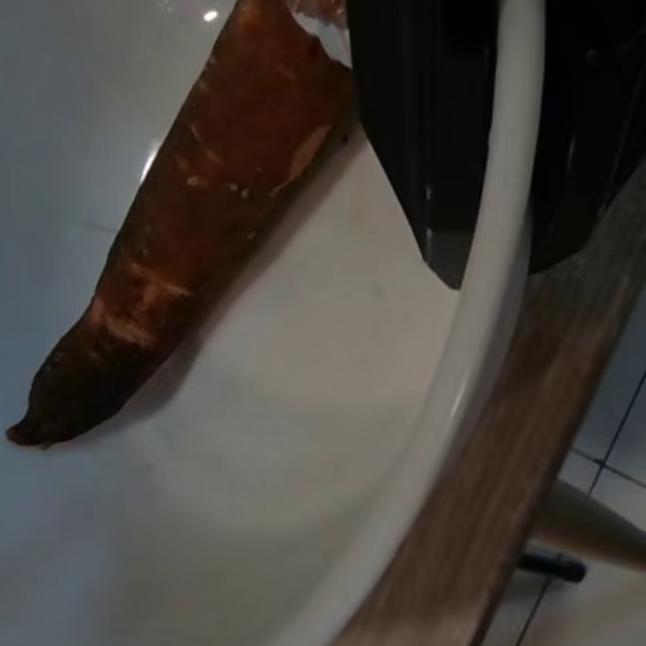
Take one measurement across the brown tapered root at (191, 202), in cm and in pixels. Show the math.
Physical size: about 2.3 cm
Endpoints: (146, 178), (263, 240)
Size in pixels = sqrt((263 - 146)^2 + (240 - 178)^2) = 132 px
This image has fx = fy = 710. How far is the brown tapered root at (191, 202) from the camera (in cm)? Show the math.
Distance from the camera = focal length * physical size / size in pixels = 710 * 2.3 / 132 = 12.4 cm
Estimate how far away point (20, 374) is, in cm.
15.8
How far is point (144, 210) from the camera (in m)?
0.129
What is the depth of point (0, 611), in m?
0.124
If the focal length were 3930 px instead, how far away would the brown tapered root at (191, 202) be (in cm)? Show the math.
Distance from the camera = focal length * physical size / size in pixels = 3930 * 2.3 / 132 = 68.5 cm
